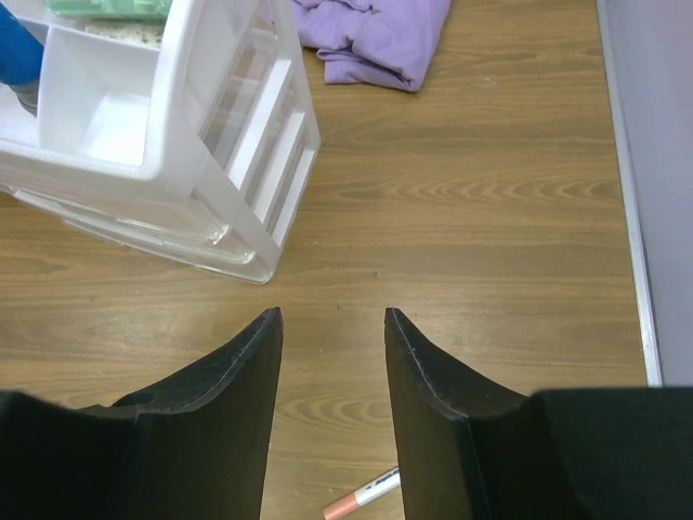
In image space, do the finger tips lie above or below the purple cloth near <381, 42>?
below

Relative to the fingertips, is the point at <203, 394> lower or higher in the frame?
lower

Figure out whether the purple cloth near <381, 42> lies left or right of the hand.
right

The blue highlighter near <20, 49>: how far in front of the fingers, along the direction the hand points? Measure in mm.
121mm

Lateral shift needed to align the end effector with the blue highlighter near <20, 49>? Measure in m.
left 0.145m

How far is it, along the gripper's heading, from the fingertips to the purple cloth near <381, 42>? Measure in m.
0.371m

